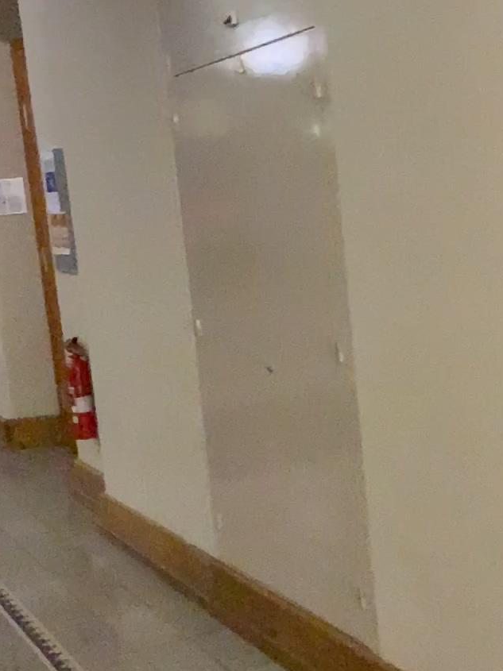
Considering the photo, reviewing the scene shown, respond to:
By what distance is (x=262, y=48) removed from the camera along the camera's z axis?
369 cm

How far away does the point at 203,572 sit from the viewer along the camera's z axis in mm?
4690

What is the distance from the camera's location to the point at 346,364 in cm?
348

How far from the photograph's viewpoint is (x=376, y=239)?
3222mm

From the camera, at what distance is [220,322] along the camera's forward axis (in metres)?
4.26

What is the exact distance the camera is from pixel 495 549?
2941 millimetres

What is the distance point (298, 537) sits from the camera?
154 inches
